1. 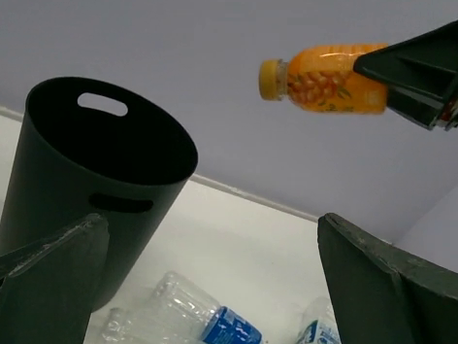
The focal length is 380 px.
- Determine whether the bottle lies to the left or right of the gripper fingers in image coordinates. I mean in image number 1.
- Right.
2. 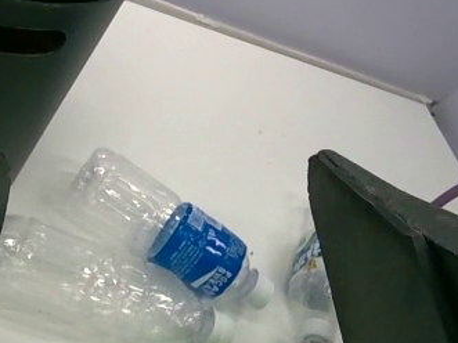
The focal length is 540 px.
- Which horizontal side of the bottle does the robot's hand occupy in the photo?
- Right.
